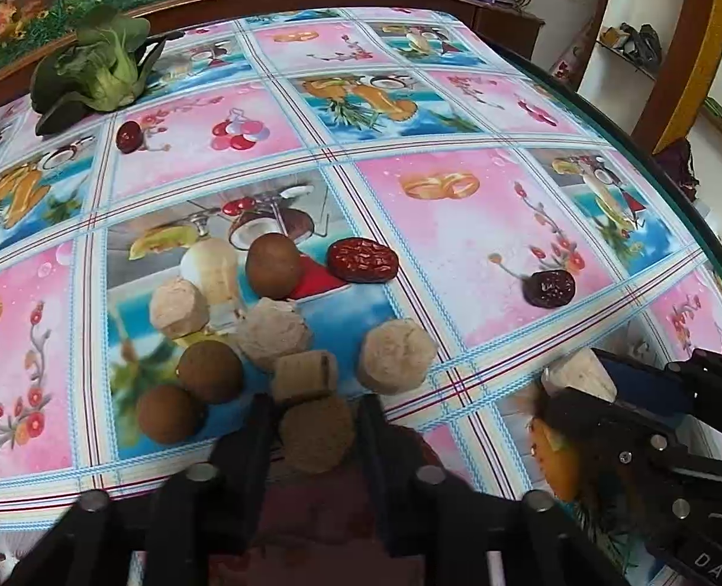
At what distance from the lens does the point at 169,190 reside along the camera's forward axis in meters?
0.181

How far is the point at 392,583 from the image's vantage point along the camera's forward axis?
9.2 cm

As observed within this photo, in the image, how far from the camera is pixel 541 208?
211 millimetres

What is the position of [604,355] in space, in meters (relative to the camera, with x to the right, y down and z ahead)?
(0.108, 0.025, 0.133)

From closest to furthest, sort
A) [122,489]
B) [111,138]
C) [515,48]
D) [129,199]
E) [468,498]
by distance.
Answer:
[468,498], [122,489], [129,199], [111,138], [515,48]

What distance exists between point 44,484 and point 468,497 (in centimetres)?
15.2

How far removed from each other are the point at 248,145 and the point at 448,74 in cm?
24.6

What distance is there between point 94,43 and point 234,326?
0.281 m

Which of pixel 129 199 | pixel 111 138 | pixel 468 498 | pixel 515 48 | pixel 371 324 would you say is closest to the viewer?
pixel 468 498

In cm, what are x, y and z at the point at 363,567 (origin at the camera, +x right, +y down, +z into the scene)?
(0.4, 8.9, 9.4)

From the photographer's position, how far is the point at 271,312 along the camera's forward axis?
125 mm

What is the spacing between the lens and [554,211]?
0.693 ft

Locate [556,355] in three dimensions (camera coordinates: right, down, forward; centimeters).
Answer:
(9.2, 2.7, 15.0)

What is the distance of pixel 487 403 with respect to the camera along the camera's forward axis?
13.3 cm

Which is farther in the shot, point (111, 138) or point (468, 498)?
point (111, 138)

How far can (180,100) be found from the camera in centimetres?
24.9

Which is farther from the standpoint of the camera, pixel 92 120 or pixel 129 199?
pixel 92 120

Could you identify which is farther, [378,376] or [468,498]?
[378,376]

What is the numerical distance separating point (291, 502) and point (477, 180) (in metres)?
0.202

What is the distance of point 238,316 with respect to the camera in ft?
0.465

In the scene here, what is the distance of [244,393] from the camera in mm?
124

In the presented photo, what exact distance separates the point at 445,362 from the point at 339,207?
9.3cm

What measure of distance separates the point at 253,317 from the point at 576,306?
6.24 inches
